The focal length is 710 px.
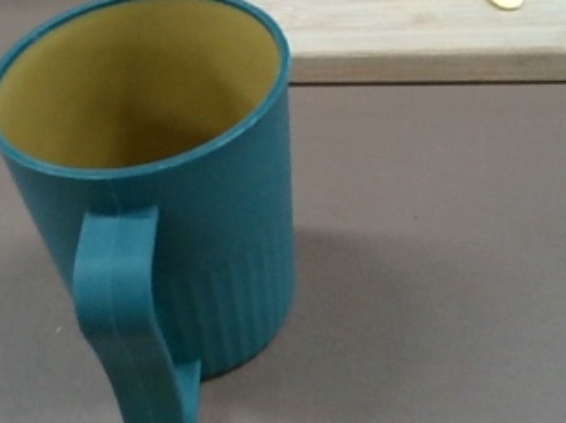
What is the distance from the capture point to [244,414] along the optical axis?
221 millimetres

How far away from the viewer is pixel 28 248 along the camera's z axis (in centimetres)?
27.5

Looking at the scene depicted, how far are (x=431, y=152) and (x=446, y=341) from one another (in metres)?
0.092

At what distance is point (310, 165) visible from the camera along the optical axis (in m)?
0.299

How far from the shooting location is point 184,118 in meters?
0.250

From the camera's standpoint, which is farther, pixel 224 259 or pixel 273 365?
pixel 273 365

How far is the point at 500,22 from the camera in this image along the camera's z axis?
0.333 metres

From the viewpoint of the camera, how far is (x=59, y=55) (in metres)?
0.217

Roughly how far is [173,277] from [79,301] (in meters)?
0.038

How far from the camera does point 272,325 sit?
0.233 metres

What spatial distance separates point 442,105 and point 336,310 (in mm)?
120

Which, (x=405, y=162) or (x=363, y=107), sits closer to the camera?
(x=405, y=162)

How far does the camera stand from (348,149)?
304 millimetres

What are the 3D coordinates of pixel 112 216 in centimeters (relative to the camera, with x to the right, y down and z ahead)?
(-4.1, 0.1, 16.7)

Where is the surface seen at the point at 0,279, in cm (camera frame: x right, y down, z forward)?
(-10.9, 2.6, 26.4)

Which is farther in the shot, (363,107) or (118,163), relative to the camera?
(363,107)

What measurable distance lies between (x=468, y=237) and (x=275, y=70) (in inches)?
4.19

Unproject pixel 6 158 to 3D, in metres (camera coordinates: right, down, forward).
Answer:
(-0.069, -0.013, 0.170)

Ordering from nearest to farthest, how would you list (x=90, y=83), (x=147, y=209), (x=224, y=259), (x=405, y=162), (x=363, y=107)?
(x=147, y=209)
(x=224, y=259)
(x=90, y=83)
(x=405, y=162)
(x=363, y=107)

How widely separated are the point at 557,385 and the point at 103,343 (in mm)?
140

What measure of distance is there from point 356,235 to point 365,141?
5.3 cm

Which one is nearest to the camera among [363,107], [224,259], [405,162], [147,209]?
[147,209]

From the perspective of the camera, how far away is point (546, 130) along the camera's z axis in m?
0.304
